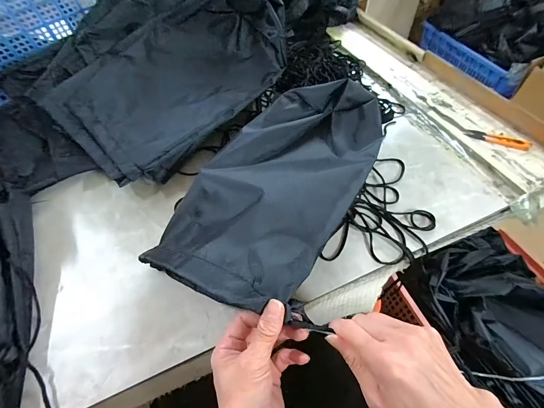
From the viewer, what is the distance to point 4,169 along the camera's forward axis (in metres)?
0.523

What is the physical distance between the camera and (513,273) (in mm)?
746

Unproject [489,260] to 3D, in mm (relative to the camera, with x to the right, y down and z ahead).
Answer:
(617, 161, 782)

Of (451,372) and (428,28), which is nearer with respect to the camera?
(451,372)

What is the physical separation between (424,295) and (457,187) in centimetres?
41.5

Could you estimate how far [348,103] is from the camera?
1.580 ft

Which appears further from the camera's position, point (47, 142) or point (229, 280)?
point (47, 142)

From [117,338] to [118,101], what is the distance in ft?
1.349

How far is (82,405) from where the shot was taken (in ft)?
1.049

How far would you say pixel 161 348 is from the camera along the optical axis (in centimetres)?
35.2

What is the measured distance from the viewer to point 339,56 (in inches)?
27.17

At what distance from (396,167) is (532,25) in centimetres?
134.4

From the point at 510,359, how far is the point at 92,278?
0.857m

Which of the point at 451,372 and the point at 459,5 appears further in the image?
the point at 459,5

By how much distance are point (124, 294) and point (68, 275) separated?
95 mm

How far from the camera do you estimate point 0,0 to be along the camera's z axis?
2.213 feet

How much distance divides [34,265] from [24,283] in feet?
0.118

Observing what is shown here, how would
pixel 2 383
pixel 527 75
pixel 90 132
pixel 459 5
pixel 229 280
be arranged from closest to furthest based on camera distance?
pixel 229 280
pixel 2 383
pixel 90 132
pixel 527 75
pixel 459 5

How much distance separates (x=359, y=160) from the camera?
0.394m

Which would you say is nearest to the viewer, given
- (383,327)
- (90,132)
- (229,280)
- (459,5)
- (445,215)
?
(383,327)

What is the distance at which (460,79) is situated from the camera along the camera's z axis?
22.91 inches

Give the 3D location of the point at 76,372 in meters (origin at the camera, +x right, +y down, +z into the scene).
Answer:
(-0.242, 0.209, 0.341)

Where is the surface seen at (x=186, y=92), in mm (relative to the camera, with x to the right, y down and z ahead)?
(-170, -222, 549)
